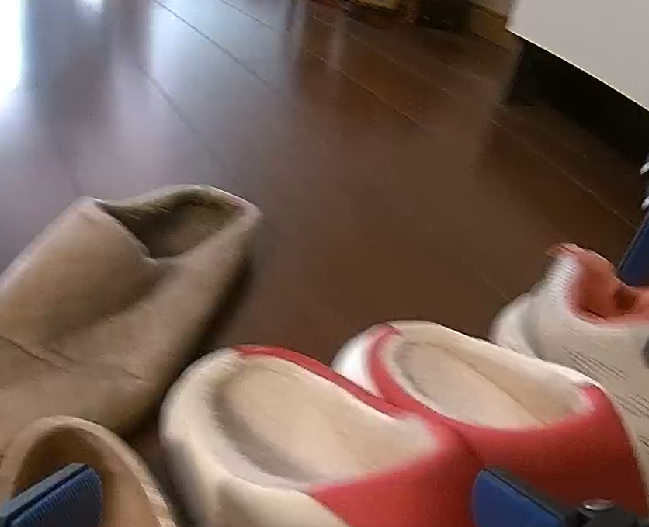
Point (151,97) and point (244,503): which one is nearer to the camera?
point (244,503)
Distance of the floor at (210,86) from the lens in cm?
70.7
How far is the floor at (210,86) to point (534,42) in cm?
45.1
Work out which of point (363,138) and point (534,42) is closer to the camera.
point (363,138)
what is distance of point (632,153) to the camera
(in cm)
81.6
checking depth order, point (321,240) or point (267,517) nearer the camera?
point (267,517)
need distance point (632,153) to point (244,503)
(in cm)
85.0
